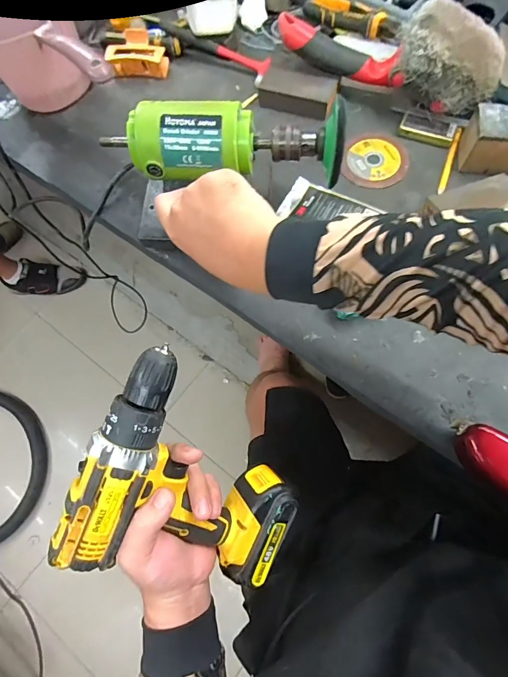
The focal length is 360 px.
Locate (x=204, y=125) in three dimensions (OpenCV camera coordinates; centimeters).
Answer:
(-4.7, -20.2, 35.6)

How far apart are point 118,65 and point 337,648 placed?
745 mm

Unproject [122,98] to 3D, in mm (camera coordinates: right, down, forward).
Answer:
(-197, -358, 564)

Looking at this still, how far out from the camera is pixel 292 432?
54.9 cm

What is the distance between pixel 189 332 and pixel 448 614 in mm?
1058

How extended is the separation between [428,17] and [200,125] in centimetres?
30.6

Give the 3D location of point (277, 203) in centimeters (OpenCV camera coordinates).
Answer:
(3.0, -16.7, 46.1)

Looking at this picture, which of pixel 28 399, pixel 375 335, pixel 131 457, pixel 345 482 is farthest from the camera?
pixel 28 399

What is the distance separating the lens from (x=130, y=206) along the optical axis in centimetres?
49.6

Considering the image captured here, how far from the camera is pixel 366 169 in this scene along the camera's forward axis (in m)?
0.479

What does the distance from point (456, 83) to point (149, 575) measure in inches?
24.00

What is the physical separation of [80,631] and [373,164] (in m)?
1.347

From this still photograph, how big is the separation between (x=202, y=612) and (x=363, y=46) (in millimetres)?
738

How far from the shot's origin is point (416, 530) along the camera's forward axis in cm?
41.8

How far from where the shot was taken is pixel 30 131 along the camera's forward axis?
54.3cm

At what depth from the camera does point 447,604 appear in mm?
279

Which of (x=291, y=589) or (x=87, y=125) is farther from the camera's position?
(x=87, y=125)

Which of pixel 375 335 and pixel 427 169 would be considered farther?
pixel 427 169

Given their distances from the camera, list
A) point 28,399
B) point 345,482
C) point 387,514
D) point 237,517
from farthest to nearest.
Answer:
point 28,399 > point 345,482 > point 387,514 > point 237,517

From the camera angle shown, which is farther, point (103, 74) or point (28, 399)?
point (28, 399)

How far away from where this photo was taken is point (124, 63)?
1.818ft

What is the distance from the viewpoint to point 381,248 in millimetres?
241

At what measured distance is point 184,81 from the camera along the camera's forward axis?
564 millimetres
